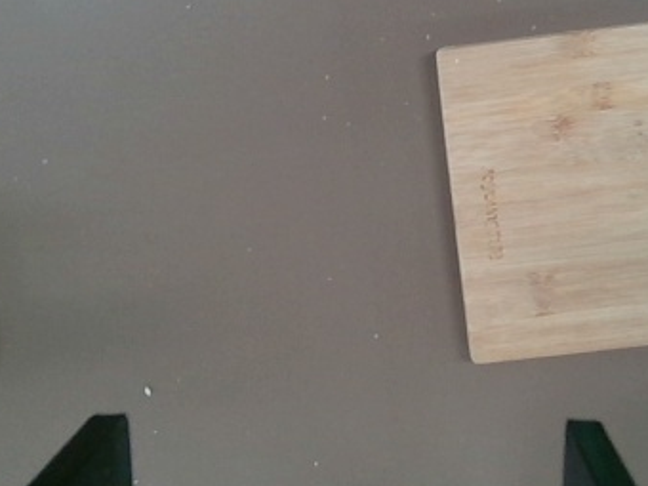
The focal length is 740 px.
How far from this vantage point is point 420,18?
0.491 m

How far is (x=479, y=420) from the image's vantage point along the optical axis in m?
0.591

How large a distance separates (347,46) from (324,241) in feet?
0.473

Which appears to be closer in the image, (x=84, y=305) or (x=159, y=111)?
(x=159, y=111)

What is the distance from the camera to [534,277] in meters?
0.531

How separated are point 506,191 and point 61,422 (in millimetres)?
401

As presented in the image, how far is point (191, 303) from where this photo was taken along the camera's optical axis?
58.5cm

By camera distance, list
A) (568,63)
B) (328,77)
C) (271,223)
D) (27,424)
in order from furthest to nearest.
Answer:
(27,424) > (271,223) > (328,77) > (568,63)

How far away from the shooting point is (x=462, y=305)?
55.9cm

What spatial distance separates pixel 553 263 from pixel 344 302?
159mm

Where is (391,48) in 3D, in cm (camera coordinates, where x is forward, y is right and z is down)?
(50.0, 4.7, -13.5)

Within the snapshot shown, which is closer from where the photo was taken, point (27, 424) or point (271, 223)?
point (271, 223)

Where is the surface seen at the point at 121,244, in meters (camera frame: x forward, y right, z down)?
(0.574, -0.150, 0.000)

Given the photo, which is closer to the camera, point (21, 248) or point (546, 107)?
point (546, 107)

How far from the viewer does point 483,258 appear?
1.740 ft

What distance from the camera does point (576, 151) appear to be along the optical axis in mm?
496

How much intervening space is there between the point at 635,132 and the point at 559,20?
9.4 cm

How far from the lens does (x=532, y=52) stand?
477 millimetres

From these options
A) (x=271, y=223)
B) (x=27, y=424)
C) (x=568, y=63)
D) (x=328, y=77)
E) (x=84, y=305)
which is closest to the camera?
(x=568, y=63)

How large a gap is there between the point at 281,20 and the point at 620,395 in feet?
1.262

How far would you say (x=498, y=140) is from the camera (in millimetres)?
499

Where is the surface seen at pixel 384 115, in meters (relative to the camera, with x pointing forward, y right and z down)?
(0.517, 0.043, -0.091)

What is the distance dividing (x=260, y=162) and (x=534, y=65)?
0.677 feet
